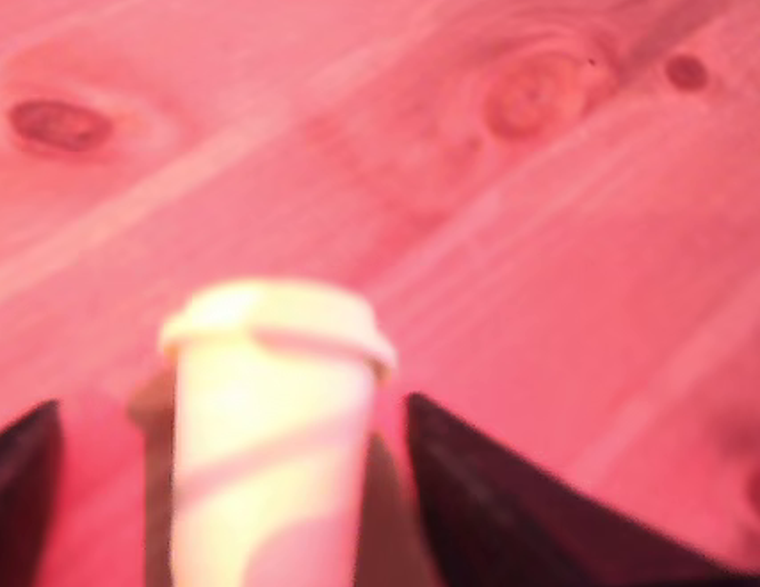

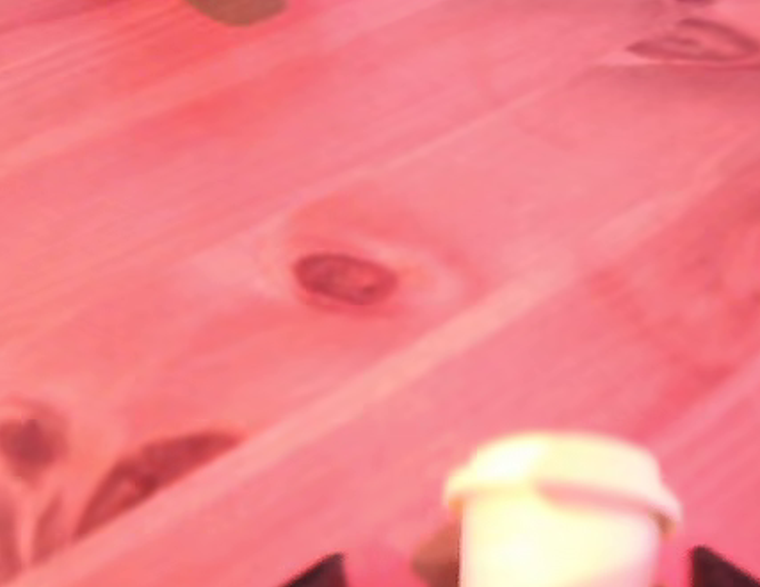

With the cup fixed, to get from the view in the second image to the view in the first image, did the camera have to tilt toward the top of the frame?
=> No.
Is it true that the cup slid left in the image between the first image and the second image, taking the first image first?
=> No.
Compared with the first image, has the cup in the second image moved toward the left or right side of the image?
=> Right.
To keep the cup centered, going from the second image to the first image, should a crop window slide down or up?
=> Up.
